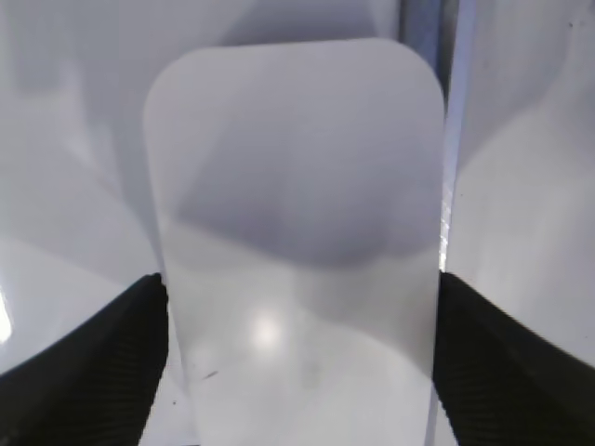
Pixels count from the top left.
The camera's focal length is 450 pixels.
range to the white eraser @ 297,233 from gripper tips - 3.0 cm.
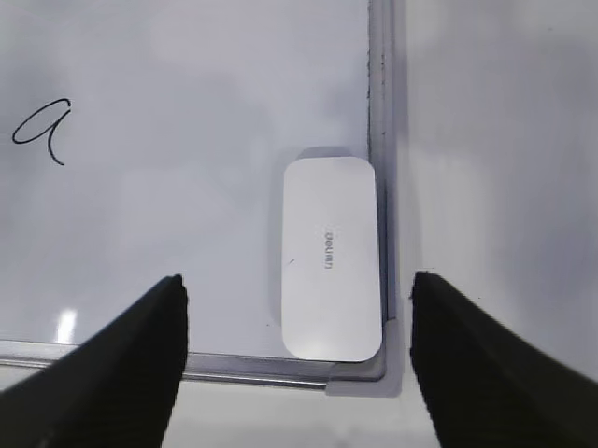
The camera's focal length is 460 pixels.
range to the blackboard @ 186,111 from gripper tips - 27.9 cm.
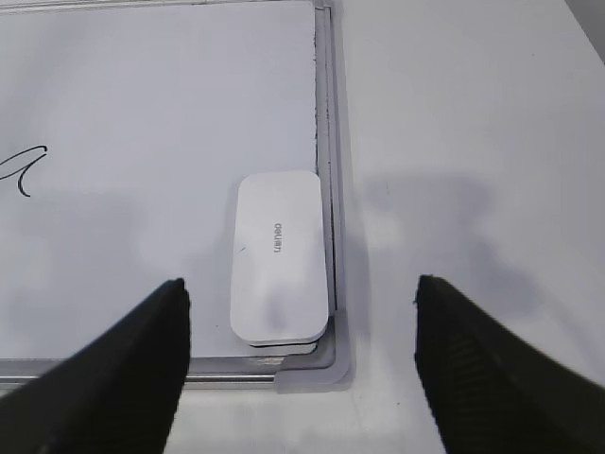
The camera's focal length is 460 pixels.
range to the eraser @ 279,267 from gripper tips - 17.7 cm.
